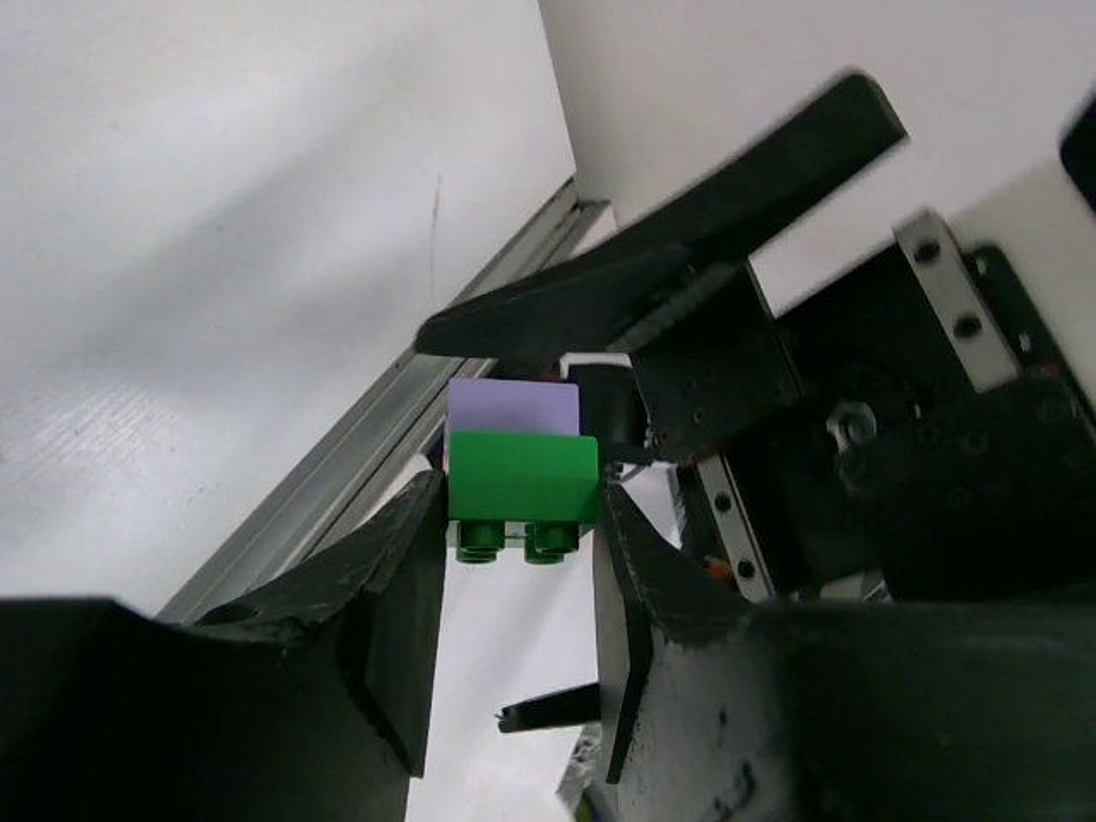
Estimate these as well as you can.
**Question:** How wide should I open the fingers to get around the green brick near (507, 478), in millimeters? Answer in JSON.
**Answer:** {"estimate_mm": 19}

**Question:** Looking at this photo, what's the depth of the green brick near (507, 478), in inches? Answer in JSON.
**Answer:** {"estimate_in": 5.5}

